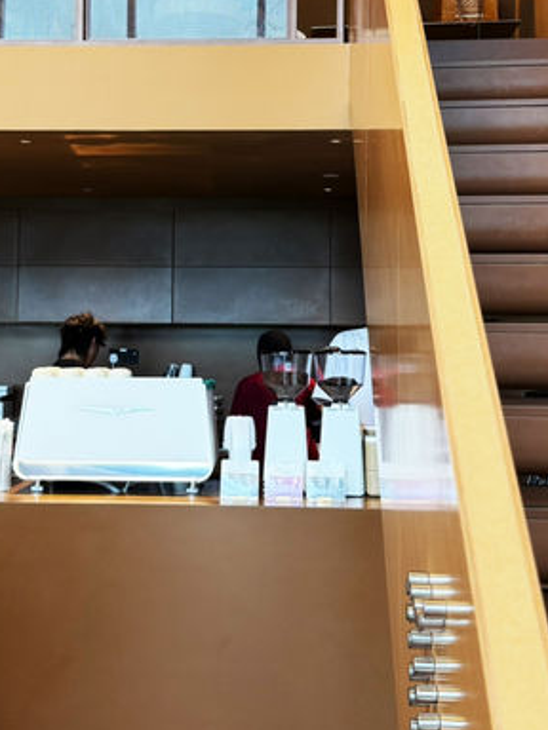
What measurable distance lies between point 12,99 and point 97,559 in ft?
5.91

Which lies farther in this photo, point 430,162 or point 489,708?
point 430,162

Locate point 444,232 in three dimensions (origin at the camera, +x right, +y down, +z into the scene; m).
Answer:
(0.25, -0.19, 1.84)

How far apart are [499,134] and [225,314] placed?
3885mm

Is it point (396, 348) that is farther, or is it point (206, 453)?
point (206, 453)

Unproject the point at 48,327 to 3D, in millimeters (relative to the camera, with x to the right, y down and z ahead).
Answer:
(-1430, -237, 7912)

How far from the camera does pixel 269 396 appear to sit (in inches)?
222

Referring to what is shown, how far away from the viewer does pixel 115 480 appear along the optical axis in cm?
448

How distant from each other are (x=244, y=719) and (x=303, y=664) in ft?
0.89

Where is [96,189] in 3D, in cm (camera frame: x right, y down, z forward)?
(-101, -100, 702)

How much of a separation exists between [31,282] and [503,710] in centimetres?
672

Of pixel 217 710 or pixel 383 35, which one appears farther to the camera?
pixel 217 710

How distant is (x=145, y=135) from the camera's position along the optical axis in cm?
500

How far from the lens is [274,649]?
430 cm

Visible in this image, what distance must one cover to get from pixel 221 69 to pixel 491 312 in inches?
78.3

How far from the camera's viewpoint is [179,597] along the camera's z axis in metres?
4.32

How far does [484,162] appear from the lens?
3.57m

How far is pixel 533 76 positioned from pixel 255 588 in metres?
1.93

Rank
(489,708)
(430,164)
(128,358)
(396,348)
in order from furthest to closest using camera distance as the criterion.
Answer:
(128,358) > (396,348) > (430,164) > (489,708)

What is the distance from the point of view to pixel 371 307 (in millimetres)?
3597

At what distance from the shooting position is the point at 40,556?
171 inches

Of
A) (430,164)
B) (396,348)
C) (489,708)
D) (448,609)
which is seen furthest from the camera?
(396,348)

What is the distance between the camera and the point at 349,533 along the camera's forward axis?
431 centimetres
